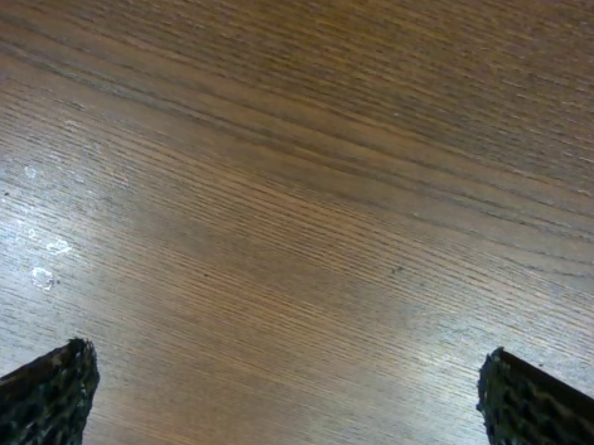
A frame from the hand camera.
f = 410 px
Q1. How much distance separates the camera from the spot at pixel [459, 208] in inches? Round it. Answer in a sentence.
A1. Its depth is about 6 inches.

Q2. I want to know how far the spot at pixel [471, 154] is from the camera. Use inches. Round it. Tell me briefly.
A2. 6 inches or so.

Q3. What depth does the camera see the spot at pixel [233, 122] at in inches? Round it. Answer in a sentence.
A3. The spot at pixel [233, 122] sits about 6 inches away.

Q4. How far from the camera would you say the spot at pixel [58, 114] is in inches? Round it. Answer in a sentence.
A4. The camera is 6 inches from the spot at pixel [58, 114].

